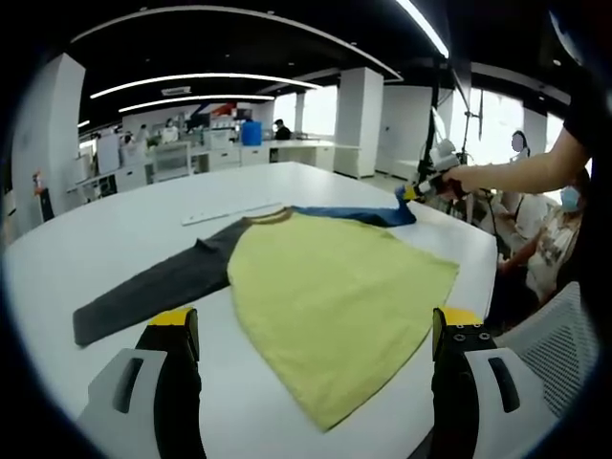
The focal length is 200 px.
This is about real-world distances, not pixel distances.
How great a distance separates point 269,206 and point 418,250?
397 mm

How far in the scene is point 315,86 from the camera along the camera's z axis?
4.73 metres

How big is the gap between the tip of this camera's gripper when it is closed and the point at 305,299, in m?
0.15

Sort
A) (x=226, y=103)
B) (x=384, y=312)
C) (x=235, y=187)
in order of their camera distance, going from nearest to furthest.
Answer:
1. (x=384, y=312)
2. (x=235, y=187)
3. (x=226, y=103)

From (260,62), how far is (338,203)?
466.0cm

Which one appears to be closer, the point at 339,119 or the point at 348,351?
the point at 348,351

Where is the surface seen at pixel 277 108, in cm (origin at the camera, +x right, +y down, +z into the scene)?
(-120.1, -378.5, 568.1)

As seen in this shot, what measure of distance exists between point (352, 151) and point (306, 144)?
154.7cm

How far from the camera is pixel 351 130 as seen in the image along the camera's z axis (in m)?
4.05

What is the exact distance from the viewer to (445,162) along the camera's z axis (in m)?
0.38

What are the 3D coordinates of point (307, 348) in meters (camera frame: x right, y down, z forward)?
(-0.008, 0.134, 0.194)

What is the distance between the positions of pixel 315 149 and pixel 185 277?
3.01 m

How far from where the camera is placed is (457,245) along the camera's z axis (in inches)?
16.52

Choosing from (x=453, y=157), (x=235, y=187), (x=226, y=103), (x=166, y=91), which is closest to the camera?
(x=453, y=157)

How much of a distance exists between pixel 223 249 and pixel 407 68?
15.995 ft

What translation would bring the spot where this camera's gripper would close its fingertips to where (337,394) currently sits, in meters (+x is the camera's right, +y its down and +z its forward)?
(0.023, 0.109, 0.019)

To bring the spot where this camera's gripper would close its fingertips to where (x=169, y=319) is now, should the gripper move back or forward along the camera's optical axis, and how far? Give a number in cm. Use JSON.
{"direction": "back", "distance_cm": 4.5}

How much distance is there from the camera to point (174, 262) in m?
0.29

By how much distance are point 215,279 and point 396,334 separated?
0.26m

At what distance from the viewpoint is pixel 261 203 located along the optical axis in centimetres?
57.0

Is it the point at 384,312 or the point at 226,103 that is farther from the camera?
the point at 226,103

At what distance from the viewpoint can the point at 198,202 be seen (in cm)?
55.4

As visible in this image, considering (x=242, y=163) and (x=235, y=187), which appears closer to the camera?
(x=235, y=187)

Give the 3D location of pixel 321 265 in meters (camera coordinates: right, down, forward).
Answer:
(0.011, 0.064, 0.329)

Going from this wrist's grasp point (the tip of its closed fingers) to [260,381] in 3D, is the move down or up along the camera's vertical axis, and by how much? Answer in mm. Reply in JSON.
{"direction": "down", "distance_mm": 103}

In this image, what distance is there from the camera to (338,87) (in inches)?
171.32

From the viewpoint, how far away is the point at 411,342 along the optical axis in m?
0.20
